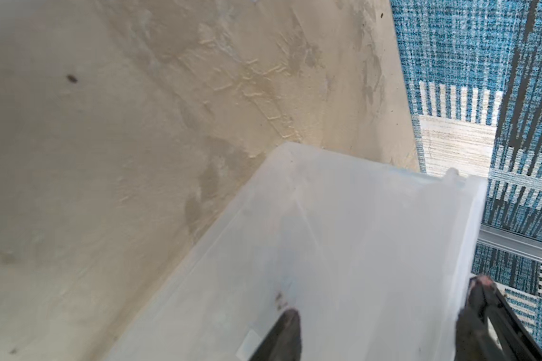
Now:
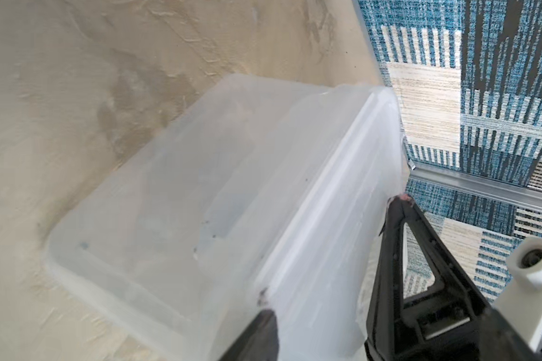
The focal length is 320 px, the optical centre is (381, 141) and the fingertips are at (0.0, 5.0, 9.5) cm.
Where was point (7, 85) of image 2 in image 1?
[111, 190]
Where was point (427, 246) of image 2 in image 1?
[510, 336]
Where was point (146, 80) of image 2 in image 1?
[231, 164]
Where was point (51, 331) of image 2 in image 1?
out of view
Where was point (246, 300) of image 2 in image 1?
out of view
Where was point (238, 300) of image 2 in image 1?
out of view
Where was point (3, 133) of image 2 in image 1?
[99, 241]
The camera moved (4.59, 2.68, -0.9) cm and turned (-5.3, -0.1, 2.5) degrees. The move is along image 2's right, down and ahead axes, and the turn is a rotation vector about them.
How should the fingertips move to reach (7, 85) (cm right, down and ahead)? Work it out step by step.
Match in image 1: (111, 190)
Lens distortion: small
Without the rotation = (111, 190) rotated by (5.3, 0.1, -2.5) degrees = (117, 172)
Shift in x = 117 - 7 = 110 px
Pixels from centre = 117 - 381 = -264 px
Depth = (focal length * move right - pixels from centre * move ahead) / shift = (320 * 4.59 - (-264) * (-0.9)) / 110 = (1468.8 - 237.6) / 110 = 1231.2 / 110 = 11.2 cm
Right of the camera ≈ -13.1 cm
Down from the camera ≈ -1.8 cm
From the fingertips = (right, down, depth) - fingertips = (-13.1, -1.8, 11.2) - (0.0, 5.0, 9.5) = (-13.1, -6.8, 1.7) cm
Would the fingertips close on that exact spot? no
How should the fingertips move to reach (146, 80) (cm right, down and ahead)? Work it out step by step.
Match in image 1: (231, 164)
Lens distortion: small
Without the rotation = (231, 164) rotated by (5.3, 0.1, -2.5) degrees = (233, 141)
Shift in x = 233 - 146 = 87 px
Pixels from centre = 233 - 381 = -148 px
Depth = (focal length * move right - pixels from centre * move ahead) / shift = (320 * 4.59 - (-148) * (-0.9)) / 87 = (1468.8 - 133.2) / 87 = 1335.6 / 87 = 15.4 cm
Right of the camera = (x - centre x) * depth / focal length = (146 - 381) * 15.4 / 320 = -11.3 cm
Down from the camera = (y - centre y) * depth / focal length = (80 - 141) * 15.4 / 320 = -2.9 cm
From the fingertips = (right, down, depth) - fingertips = (-11.3, -2.9, 15.4) - (0.0, 5.0, 9.5) = (-11.3, -7.9, 5.9) cm
Would the fingertips close on that exact spot? no
